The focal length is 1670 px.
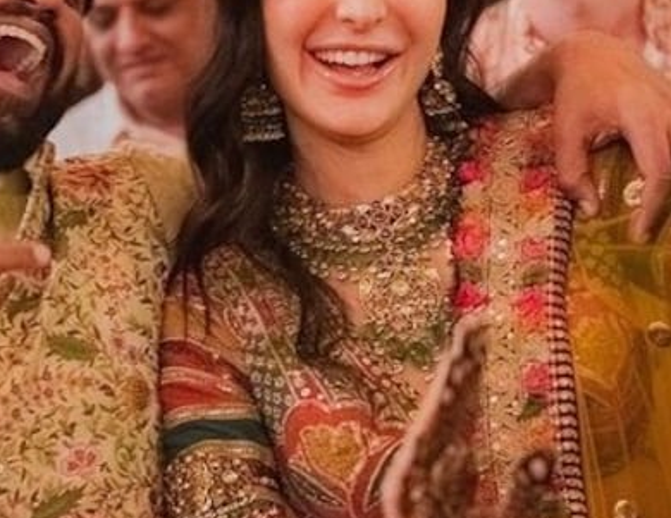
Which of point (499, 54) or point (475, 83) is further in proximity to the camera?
point (499, 54)

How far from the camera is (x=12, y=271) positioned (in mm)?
1408

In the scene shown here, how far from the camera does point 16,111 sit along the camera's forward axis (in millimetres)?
1560

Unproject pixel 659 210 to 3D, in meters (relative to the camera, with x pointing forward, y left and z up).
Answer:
(1.51, -0.29, 0.04)

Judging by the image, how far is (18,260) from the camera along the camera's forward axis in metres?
1.38

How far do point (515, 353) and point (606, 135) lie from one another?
0.75ft

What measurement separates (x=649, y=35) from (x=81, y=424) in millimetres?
1021

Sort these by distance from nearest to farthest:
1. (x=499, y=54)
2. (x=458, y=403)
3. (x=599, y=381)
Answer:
(x=458, y=403) < (x=599, y=381) < (x=499, y=54)

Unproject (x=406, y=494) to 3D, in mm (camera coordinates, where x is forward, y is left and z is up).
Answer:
(1124, -47, -157)

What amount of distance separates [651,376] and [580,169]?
197 millimetres

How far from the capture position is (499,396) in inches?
59.2

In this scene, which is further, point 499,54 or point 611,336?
point 499,54

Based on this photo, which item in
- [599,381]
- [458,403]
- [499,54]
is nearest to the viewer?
[458,403]

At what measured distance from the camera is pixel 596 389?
1.50 metres

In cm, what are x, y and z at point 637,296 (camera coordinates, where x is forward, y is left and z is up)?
(153, -27, -3)

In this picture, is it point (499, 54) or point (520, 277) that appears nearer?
point (520, 277)

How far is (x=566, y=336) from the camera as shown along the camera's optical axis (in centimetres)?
151

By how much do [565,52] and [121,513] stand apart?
0.63 meters

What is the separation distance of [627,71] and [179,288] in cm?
47

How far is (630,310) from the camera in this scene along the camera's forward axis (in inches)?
60.1

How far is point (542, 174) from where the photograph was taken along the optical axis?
1.59m

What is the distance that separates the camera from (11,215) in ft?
5.41

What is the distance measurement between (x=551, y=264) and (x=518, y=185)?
0.10 metres
